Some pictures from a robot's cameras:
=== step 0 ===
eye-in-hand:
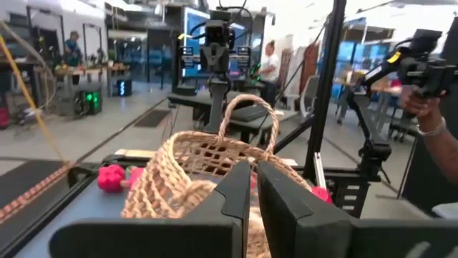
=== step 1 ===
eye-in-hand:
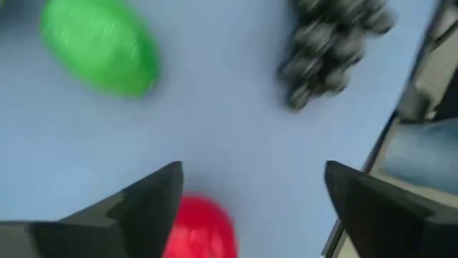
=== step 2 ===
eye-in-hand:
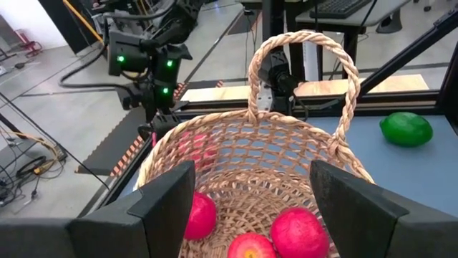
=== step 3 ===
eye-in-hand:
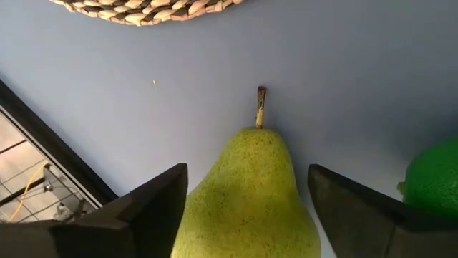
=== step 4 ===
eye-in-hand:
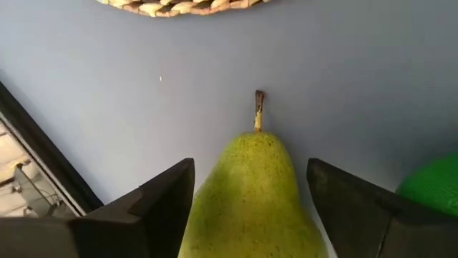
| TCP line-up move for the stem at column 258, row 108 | Right 0.1 inches, then up 1.1 inches. |
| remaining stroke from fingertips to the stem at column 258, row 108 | 0.4 inches. |
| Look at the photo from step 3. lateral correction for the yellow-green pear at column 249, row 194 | Left 0.1 inches. |
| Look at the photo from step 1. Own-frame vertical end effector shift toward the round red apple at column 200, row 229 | Down. |
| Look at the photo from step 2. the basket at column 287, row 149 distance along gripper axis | 9.7 inches. |
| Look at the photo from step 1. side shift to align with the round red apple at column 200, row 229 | Left 1.1 inches. |
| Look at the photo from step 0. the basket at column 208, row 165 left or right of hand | Left. |
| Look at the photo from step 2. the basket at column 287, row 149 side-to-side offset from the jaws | Right 3.2 inches. |
